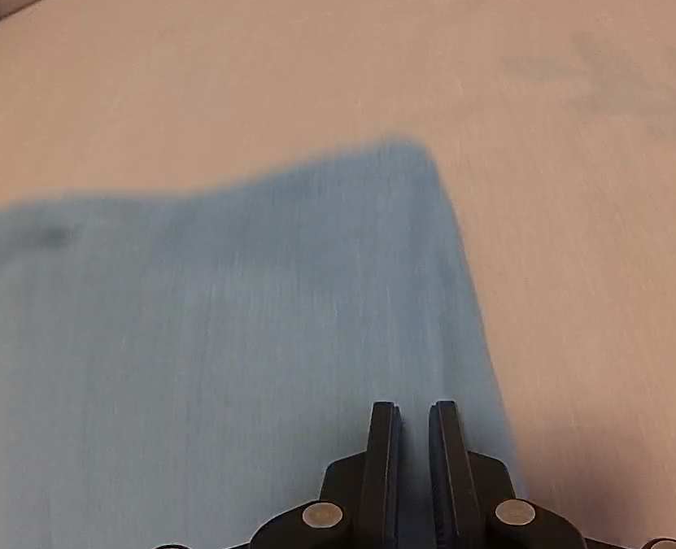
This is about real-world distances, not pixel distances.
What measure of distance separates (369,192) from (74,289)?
112 mm

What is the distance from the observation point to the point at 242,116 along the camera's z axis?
0.730 ft

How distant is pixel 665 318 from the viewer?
124 mm

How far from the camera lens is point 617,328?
12.7 cm

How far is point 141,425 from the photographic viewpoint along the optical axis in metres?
0.137

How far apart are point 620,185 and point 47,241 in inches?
8.61

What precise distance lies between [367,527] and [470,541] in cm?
1.7

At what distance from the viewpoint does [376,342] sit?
0.449ft

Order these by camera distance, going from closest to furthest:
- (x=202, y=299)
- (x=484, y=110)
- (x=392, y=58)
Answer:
(x=202, y=299), (x=484, y=110), (x=392, y=58)

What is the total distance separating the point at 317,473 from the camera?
0.122 meters

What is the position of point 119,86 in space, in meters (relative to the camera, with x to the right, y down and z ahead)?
(-0.138, -0.116, 0.278)

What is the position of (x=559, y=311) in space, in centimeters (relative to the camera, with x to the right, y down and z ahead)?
(6.3, 1.1, 13.4)

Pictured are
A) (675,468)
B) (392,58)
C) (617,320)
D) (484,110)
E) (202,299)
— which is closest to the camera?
(675,468)

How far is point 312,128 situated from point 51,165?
156 millimetres

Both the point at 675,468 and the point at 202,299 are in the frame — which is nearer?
the point at 675,468

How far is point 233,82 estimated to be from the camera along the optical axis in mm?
244

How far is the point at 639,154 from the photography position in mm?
161

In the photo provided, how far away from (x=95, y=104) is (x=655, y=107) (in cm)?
30.2

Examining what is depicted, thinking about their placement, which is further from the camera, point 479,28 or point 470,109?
point 479,28

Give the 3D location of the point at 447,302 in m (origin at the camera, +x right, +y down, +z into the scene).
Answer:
(0.031, 0.008, 0.141)

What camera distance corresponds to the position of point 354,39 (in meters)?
0.245

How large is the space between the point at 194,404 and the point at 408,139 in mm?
123

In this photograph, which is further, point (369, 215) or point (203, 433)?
point (369, 215)
